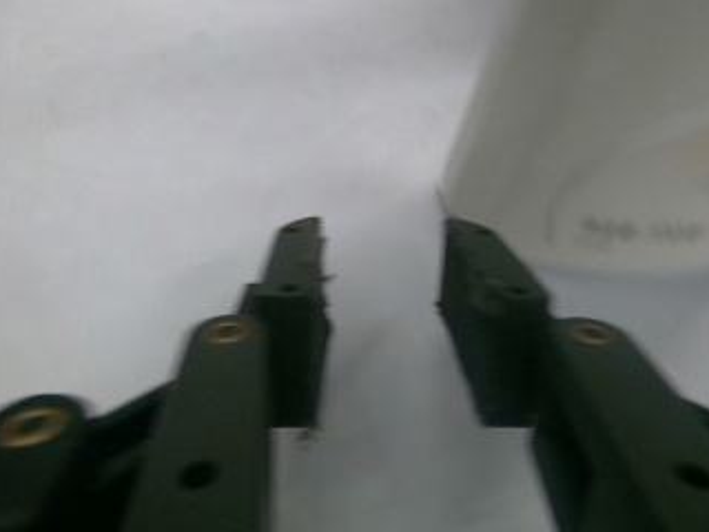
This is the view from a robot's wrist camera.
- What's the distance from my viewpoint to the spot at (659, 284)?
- Maybe 14 cm.
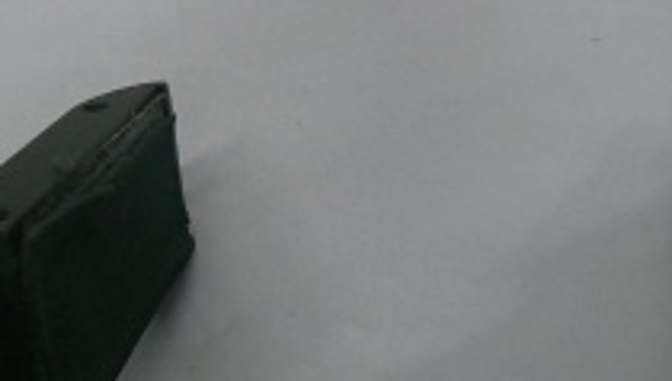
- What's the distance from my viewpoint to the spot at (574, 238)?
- Maybe 10 cm.
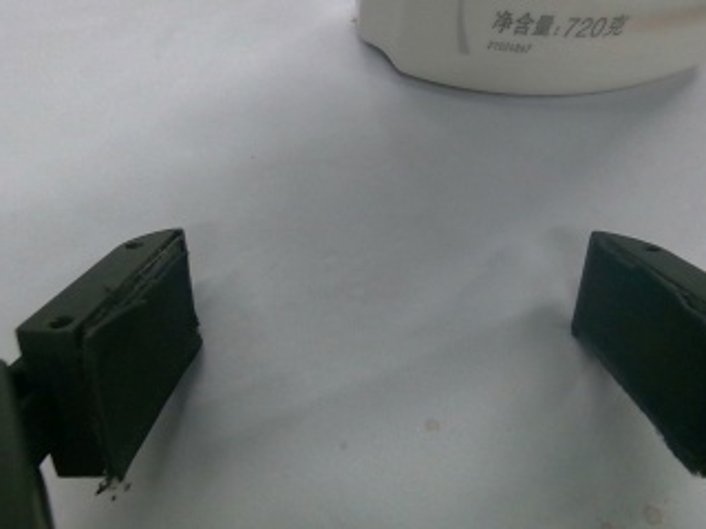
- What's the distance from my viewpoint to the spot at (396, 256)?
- Maybe 11 cm.
